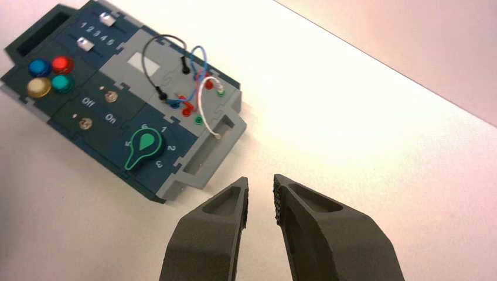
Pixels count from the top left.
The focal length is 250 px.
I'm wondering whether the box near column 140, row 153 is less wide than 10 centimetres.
no
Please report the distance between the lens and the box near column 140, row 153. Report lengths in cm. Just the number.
33.2
